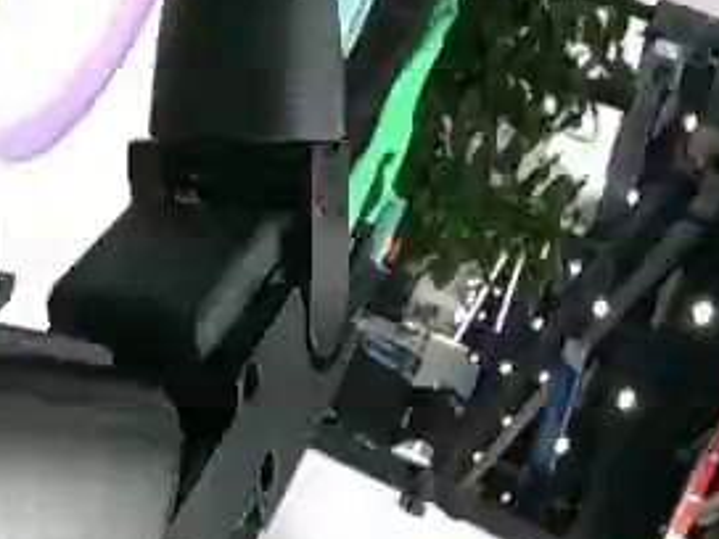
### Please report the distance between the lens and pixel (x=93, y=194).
21.9in.

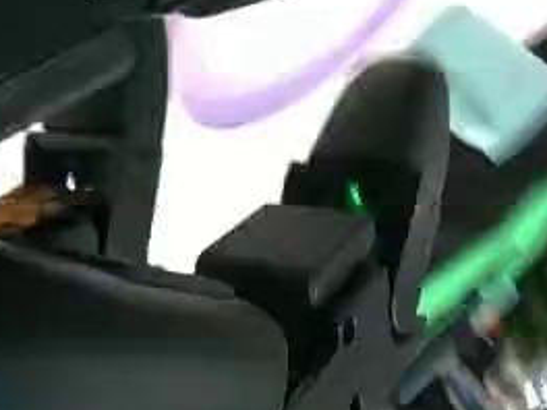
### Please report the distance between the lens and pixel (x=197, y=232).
21.9in.

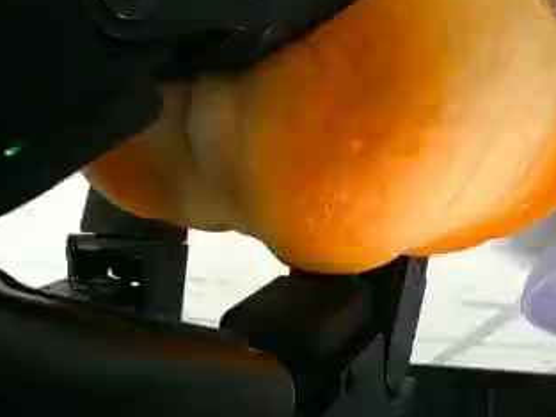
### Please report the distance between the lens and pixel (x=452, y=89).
3.5in.

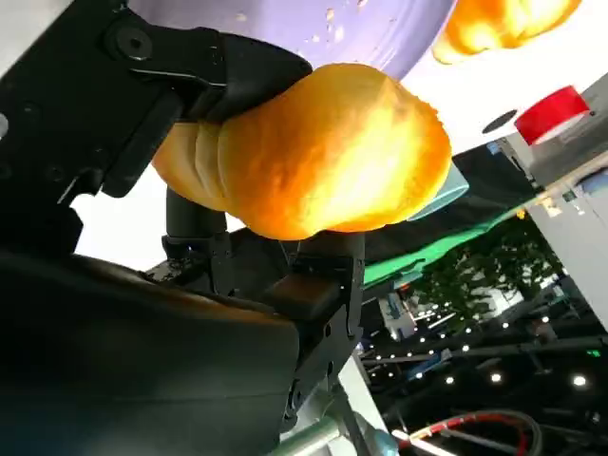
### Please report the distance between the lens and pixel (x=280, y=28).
8.1in.

